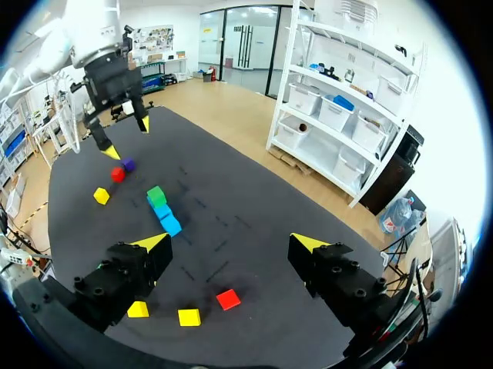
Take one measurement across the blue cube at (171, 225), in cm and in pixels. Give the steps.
Physical size ~ 3.9 cm
Edges: (165, 217), (177, 233)
Size in the image = sqrt((177 - 165)**2 + (233 - 217)**2) = 20 px
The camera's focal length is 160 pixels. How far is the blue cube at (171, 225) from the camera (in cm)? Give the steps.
Distance = focal length * physical size / size in the image = 160 * 3.9 / 20 = 31.2 cm
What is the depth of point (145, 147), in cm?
50.0
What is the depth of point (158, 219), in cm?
32.9
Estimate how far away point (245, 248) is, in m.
0.308
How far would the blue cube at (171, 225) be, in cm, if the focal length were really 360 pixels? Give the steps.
Distance = focal length * physical size / size in the image = 360 * 3.9 / 20 = 70.2 cm
